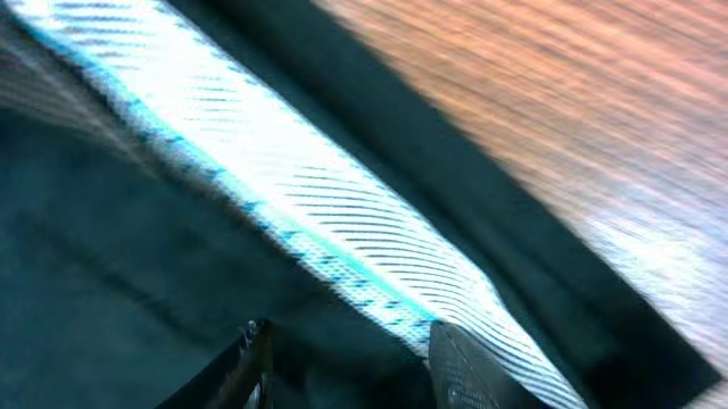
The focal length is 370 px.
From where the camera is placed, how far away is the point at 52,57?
0.090 metres

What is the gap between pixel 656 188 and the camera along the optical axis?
0.300 ft

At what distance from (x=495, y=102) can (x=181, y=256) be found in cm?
9.1

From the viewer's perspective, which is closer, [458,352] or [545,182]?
[458,352]

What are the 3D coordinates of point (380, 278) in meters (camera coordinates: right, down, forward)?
(0.005, 0.020, 0.096)

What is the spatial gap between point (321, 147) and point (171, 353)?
0.076 m

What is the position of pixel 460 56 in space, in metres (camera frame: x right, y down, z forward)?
(0.024, -0.036, 0.089)

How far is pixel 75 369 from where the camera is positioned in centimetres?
11.0

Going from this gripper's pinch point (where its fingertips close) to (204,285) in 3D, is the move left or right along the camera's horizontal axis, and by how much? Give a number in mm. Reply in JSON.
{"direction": "left", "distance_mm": 43}

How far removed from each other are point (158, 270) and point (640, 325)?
0.430ft

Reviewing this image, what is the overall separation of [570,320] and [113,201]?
126 millimetres

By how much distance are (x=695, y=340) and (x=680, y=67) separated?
0.072 metres

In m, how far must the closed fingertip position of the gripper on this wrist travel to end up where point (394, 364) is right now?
0.015

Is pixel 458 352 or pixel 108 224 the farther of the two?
pixel 108 224

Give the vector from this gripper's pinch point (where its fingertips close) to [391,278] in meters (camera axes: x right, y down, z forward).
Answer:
(0.008, -0.015, 0.000)

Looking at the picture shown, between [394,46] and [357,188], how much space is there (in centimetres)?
3.6

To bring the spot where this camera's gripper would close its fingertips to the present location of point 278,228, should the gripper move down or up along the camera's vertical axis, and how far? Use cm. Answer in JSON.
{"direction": "up", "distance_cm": 2.8}

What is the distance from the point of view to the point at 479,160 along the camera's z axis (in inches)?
3.61

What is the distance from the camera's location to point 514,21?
86 millimetres

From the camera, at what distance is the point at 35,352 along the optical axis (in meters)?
0.110

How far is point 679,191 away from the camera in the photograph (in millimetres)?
91

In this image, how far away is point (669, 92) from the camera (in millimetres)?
86

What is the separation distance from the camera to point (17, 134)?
0.095 m

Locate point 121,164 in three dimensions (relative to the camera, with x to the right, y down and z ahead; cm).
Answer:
(-6.2, -1.0, 9.5)
